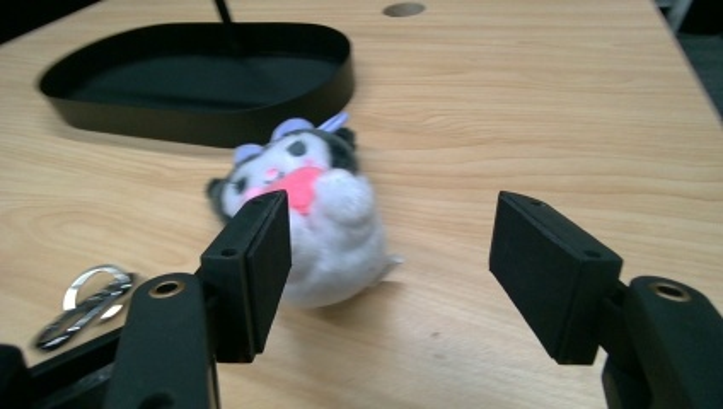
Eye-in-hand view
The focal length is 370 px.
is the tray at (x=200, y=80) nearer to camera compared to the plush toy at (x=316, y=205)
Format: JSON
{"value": false}
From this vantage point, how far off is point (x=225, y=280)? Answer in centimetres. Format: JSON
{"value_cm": 7.0}
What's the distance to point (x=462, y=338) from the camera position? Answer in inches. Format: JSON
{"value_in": 5.9}
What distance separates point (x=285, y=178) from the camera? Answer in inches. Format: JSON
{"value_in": 5.9}
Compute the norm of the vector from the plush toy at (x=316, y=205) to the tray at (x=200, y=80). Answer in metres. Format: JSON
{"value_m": 0.280}
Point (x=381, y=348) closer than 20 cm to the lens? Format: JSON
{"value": true}
